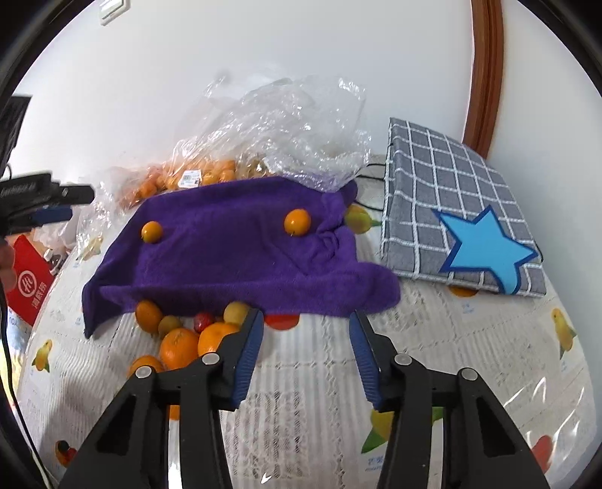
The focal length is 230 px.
(1) Quick check: how far is the point at (268, 213) from the point at (156, 330)?
A) 16 in
B) 9 in
Solution: B) 9 in
(2) Could you estimate how far the point at (156, 330) is from the camera?
A) 4 in
B) 17 in
C) 8 in
D) 2 in
Solution: C) 8 in
(3) Could you estimate how far the point at (282, 79) is from the camera?
A) 7 in
B) 14 in
C) 63 in
D) 30 in
Solution: B) 14 in
